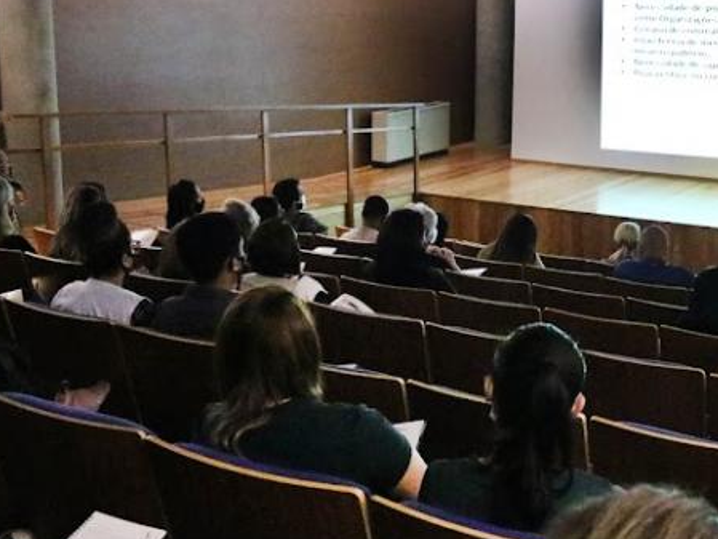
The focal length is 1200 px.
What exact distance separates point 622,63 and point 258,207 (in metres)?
6.35

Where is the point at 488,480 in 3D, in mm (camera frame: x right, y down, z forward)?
(248, 404, 2271)

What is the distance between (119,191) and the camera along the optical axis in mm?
10749

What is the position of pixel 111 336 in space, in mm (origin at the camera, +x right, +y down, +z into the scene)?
(-752, 206, 3711)

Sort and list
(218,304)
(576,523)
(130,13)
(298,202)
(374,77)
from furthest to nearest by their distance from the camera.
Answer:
(374,77)
(130,13)
(298,202)
(218,304)
(576,523)

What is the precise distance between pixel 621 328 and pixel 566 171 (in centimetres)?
762

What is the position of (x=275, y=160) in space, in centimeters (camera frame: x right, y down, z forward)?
(-82, -108, 1204)

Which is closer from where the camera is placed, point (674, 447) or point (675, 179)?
point (674, 447)

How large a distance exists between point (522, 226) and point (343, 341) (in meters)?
2.67

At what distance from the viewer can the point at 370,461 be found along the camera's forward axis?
8.21ft

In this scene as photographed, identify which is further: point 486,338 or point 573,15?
point 573,15

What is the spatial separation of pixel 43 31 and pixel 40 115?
1.19 metres

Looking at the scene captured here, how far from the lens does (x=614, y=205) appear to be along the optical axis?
1014 cm

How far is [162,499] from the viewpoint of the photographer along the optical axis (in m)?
2.42

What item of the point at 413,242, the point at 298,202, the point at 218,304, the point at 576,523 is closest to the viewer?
the point at 576,523

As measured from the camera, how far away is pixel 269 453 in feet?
8.37

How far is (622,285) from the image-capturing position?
605 centimetres

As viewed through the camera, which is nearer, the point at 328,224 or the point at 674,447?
the point at 674,447

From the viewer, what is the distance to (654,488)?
3.74 feet

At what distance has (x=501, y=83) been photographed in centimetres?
1377

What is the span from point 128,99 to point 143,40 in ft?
1.76

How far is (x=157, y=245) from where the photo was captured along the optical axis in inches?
264

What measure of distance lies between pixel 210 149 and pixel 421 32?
3390mm
